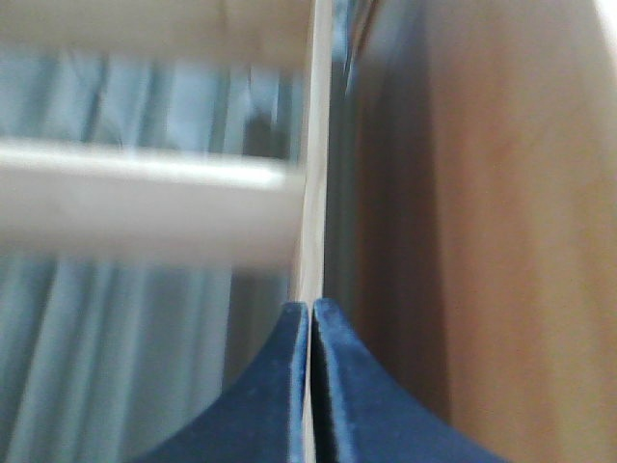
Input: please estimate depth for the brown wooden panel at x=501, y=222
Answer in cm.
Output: 35.7 cm
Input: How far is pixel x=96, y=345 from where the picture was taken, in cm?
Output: 69.8 cm
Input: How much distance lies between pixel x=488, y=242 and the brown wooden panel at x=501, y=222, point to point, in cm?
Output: 2.5 cm
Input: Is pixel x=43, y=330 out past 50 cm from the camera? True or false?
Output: true
